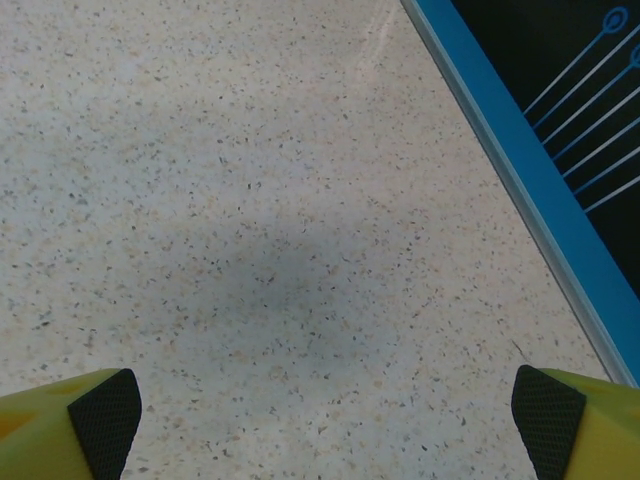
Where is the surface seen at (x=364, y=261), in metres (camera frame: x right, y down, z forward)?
(0.027, 0.011, 0.247)

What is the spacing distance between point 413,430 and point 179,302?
14.2 centimetres

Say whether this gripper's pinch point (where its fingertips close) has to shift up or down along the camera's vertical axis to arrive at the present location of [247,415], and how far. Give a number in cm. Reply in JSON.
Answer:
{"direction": "down", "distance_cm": 4.9}

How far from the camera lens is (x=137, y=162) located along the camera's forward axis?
0.778ft

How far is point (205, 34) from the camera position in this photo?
0.303m

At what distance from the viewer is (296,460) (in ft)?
0.612

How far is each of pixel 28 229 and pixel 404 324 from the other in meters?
0.213

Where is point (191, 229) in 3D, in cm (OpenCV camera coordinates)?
(-7.5, -0.8, 22.7)

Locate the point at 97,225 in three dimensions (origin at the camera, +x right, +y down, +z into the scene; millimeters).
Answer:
(-123, -10, 213)

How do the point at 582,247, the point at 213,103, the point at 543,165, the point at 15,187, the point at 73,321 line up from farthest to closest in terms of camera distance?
1. the point at 543,165
2. the point at 582,247
3. the point at 213,103
4. the point at 15,187
5. the point at 73,321

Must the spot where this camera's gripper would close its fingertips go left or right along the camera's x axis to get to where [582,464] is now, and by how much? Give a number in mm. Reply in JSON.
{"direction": "right", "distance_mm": 46}

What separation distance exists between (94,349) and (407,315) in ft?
0.555

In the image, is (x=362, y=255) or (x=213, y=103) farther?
(x=213, y=103)

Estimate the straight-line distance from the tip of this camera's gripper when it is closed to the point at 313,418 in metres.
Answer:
0.117

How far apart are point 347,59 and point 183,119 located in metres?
0.155

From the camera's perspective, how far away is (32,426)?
0.065 metres

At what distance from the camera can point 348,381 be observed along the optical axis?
0.210m

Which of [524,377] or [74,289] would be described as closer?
[524,377]

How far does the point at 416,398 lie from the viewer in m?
0.216

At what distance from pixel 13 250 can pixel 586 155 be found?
1.354 feet

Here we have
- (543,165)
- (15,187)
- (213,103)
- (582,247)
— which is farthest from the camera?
(543,165)

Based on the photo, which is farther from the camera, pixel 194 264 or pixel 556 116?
pixel 556 116

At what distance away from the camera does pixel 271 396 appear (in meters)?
0.197

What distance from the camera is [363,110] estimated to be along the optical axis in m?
0.311

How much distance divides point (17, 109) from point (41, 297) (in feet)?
0.405

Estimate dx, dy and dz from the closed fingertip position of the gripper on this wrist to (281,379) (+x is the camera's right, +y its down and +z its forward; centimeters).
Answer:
(-2.2, 3.5, 10.9)

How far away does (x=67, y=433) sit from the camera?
6.9 cm
